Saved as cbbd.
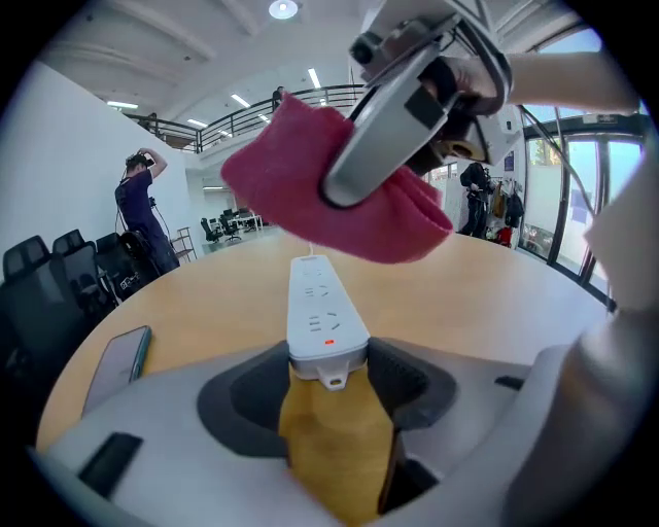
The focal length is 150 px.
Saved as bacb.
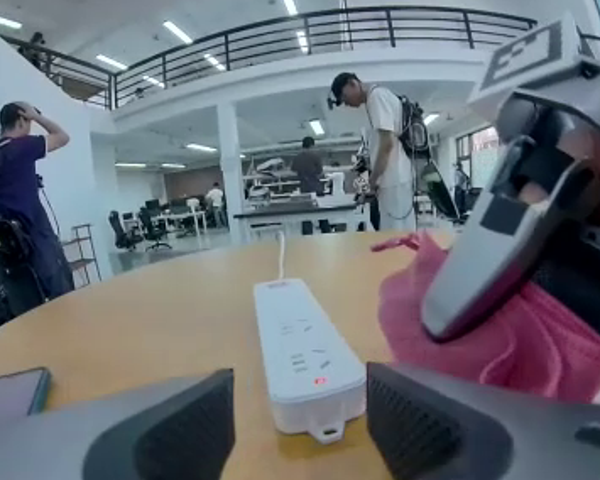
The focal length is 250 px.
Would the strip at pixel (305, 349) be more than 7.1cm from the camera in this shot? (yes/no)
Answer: Yes.
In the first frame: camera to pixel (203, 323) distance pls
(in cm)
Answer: Roughly 15.7cm from the viewpoint.
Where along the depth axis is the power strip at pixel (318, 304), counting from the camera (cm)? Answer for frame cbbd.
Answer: Roughly 10.7cm.
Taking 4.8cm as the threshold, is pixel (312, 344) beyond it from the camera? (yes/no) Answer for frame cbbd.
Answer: Yes.
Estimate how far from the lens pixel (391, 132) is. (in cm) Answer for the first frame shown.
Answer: That's 7.3cm.
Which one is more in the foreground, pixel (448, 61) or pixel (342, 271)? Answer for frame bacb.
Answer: Pixel (342, 271) is closer to the camera.
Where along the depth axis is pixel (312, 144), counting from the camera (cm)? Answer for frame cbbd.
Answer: I'd estimate 9.0cm.
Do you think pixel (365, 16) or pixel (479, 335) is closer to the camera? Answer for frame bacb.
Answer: Closer: pixel (479, 335)
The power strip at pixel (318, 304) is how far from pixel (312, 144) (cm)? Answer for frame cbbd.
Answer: 11.1cm or so.
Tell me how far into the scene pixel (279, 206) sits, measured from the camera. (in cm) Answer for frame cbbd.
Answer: Roughly 9.7cm from the viewpoint.
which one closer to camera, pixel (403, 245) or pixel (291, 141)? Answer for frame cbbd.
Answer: Should be pixel (291, 141).
